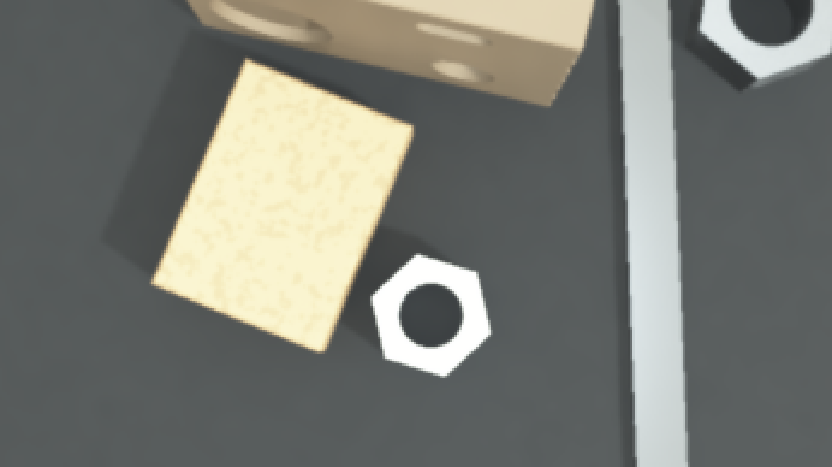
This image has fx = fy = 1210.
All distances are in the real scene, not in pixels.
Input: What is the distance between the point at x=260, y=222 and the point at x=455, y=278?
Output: around 49 millimeters
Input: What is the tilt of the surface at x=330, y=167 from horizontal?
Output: around 0 degrees
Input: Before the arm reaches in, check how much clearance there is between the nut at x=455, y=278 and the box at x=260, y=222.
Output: around 7 millimeters
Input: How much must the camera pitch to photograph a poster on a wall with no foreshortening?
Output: around 85 degrees
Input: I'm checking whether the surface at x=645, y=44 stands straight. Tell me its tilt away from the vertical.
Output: around 90 degrees
